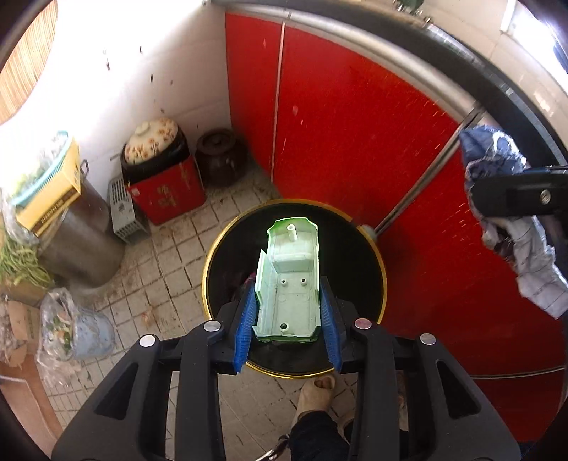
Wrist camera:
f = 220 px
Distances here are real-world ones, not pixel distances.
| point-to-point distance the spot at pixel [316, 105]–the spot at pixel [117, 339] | 1010 mm |
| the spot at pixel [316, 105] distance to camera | 367 mm |
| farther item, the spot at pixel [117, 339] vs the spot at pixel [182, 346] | the spot at pixel [117, 339] |
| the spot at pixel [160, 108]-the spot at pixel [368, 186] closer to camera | the spot at pixel [368, 186] |
